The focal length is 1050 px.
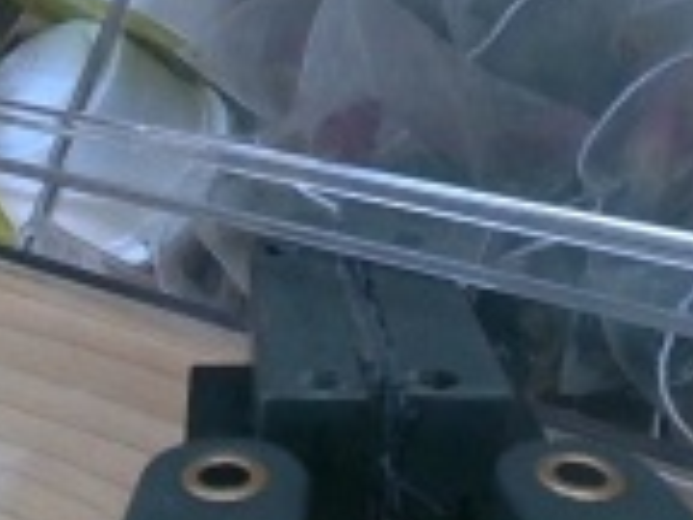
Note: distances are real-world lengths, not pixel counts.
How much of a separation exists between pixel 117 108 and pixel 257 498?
0.129m

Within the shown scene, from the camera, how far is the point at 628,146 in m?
0.161

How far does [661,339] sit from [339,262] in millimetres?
50

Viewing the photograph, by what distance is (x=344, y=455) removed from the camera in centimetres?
8.1

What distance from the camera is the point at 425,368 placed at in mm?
85

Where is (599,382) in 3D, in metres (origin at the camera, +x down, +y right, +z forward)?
(0.015, 0.031, 0.135)

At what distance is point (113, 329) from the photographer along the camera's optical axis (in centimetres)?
24.9

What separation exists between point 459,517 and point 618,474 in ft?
0.044

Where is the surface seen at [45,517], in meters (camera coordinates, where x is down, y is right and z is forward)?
(0.054, -0.063, 0.215)

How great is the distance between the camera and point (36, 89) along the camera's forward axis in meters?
0.184

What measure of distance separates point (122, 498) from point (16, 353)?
0.055 meters

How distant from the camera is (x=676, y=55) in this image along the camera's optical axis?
6.40 inches

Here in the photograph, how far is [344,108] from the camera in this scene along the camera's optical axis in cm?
16.5

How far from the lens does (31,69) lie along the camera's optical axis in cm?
18.5

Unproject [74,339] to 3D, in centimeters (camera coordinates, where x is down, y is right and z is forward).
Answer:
(1.9, -6.6, 25.0)

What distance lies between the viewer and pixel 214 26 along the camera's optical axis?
0.623ft

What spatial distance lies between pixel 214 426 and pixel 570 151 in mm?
93
